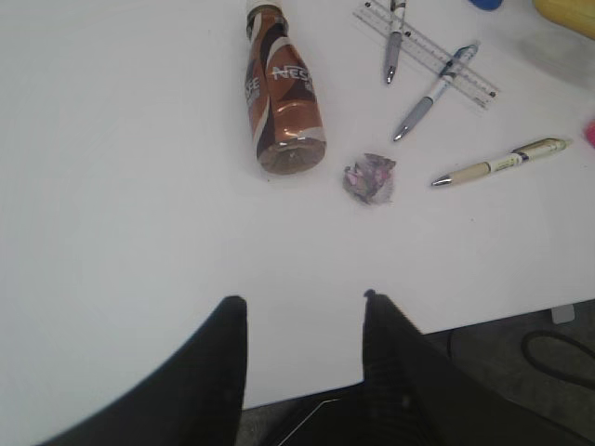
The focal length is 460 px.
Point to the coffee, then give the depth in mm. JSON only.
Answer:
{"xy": [281, 103], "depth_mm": 349}

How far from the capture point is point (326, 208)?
38.6 centimetres

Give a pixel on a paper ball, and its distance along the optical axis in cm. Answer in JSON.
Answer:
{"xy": [371, 177], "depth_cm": 37.8}

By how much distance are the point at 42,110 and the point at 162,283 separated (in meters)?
0.18

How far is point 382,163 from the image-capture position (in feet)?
1.25

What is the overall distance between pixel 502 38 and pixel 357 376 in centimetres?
36.5

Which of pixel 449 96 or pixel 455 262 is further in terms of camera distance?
pixel 449 96

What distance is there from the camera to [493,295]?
0.38 meters

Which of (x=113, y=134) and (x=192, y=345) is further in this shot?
(x=113, y=134)

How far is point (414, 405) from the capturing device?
7.7 cm

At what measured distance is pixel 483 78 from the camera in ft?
1.48

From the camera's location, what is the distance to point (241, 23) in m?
0.44

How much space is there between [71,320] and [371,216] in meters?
0.24

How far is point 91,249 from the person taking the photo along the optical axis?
13.86 inches

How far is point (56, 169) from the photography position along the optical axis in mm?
370

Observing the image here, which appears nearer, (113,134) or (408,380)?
(408,380)

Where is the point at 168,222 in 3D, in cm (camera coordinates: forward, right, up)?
(36.6, -10.3, -1.2)

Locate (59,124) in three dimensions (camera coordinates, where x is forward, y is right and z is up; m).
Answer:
(0.383, -0.199, 0.069)

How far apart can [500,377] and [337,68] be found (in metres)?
0.88
